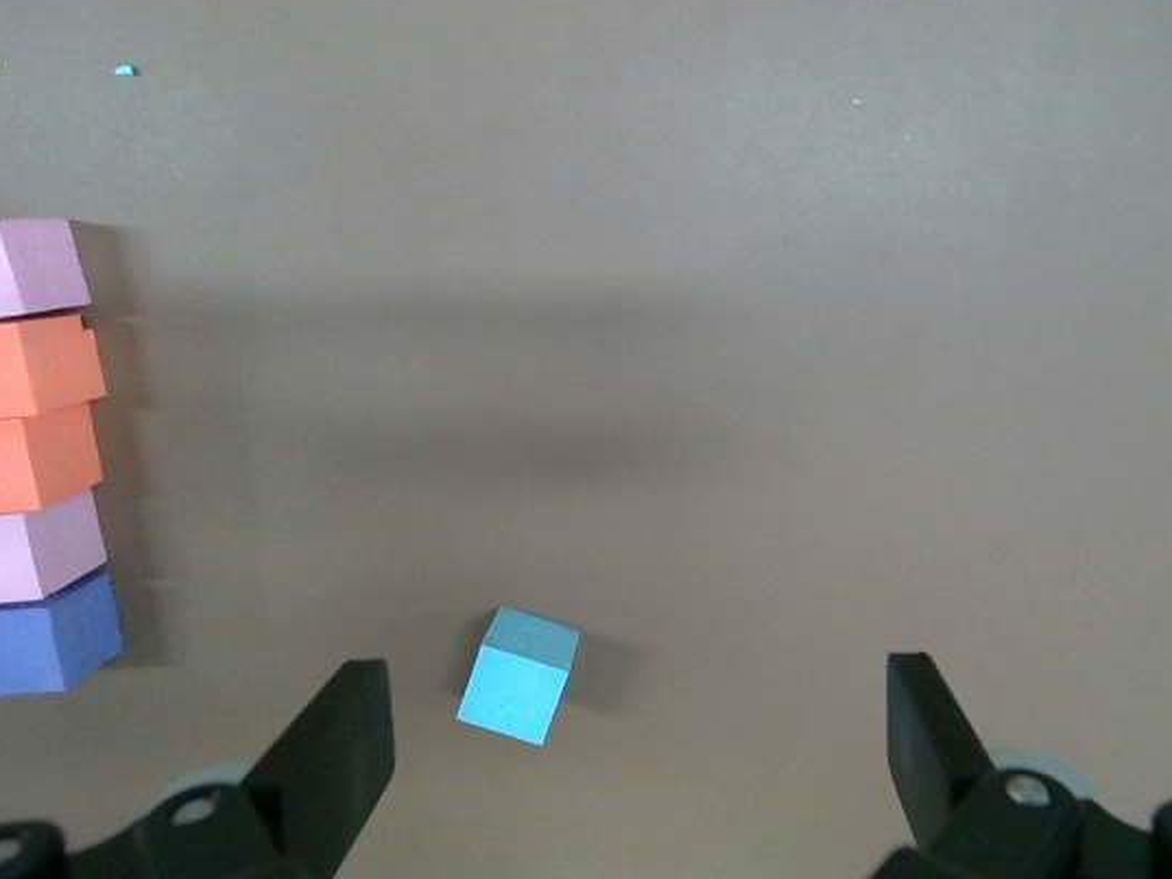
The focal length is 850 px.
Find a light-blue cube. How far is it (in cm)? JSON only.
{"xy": [524, 661], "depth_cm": 56.0}
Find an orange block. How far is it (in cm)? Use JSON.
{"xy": [44, 454], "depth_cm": 54.6}
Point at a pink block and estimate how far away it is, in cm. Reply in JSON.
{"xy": [40, 278], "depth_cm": 53.7}
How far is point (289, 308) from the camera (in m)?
0.578
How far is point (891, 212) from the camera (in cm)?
56.4
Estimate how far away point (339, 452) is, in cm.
59.5
